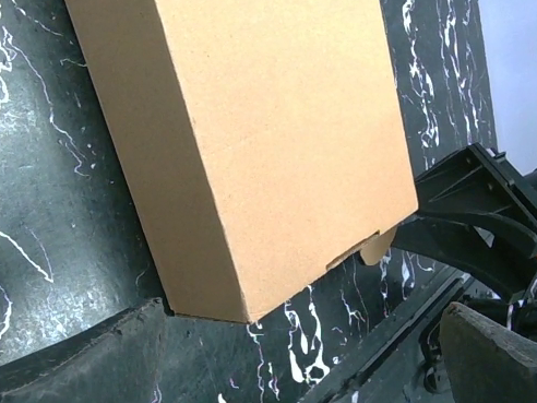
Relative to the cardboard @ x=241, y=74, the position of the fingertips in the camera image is lower.
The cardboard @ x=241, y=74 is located 11.8 centimetres from the end effector's fingertips.
